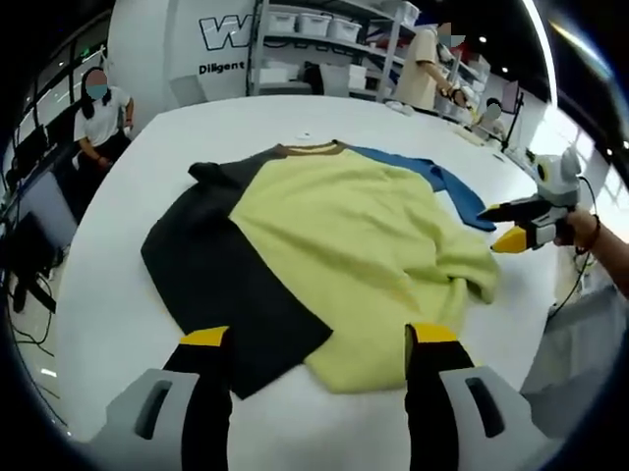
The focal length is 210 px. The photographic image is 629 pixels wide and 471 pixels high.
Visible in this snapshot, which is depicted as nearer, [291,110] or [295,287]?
[295,287]

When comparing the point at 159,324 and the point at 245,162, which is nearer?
the point at 159,324

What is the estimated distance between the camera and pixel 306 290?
0.562ft

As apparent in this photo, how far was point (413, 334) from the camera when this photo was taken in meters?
0.100

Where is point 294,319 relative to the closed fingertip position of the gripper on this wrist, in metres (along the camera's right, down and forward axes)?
(-0.017, 0.015, 0.028)

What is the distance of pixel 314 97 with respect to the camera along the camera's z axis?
0.839m

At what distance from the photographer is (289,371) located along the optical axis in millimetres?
128

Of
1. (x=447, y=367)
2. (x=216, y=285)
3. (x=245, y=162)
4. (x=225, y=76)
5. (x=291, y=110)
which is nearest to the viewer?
(x=447, y=367)

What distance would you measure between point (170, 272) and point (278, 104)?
722 millimetres

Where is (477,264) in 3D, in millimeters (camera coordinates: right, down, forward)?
(182, 33, 188)

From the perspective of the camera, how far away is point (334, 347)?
141 mm

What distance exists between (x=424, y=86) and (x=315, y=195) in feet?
4.822

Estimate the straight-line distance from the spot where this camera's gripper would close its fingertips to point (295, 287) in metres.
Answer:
0.050

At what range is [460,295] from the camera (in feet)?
0.601

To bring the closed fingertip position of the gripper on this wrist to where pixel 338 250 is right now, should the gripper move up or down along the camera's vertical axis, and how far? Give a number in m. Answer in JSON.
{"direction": "up", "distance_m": 0.035}

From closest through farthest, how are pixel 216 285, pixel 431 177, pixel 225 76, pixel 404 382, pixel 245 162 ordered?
pixel 404 382, pixel 216 285, pixel 245 162, pixel 431 177, pixel 225 76

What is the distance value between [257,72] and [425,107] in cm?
145.5

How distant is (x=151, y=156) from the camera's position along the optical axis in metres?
0.321

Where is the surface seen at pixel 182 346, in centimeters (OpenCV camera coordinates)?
(-6.2, 5.1, 7.0)

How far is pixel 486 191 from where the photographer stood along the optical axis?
0.416 m

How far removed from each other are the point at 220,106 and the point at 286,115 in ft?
1.044

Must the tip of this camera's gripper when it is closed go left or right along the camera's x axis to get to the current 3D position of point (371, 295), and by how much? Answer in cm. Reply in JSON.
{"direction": "right", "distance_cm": 5.0}

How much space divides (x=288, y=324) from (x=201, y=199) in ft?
0.573

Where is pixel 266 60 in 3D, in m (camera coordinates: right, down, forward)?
(-0.543, -1.823, 1.545)

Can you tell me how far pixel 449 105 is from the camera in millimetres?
2682

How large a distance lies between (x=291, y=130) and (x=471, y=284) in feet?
1.540

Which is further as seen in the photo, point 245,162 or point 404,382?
point 245,162
